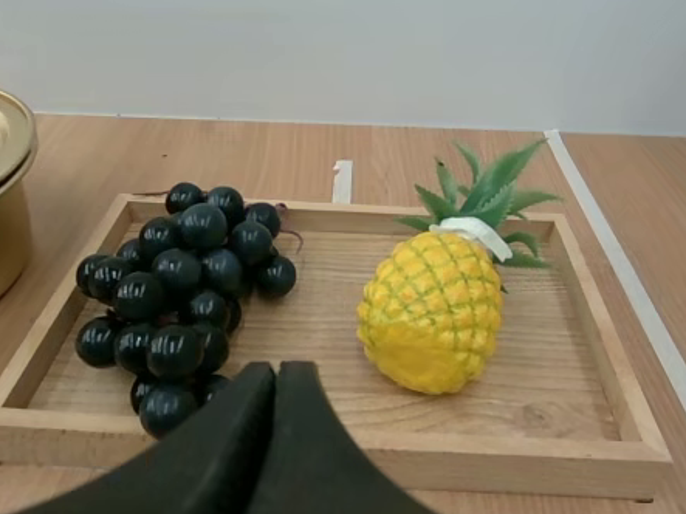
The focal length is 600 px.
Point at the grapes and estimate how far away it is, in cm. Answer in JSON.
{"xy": [181, 288], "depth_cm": 24.9}
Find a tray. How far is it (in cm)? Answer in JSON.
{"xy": [375, 418], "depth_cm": 24.6}
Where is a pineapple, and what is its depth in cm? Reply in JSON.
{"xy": [435, 313], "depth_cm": 22.6}
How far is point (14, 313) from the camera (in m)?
0.30
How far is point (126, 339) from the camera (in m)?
0.23
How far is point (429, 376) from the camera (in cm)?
23.6
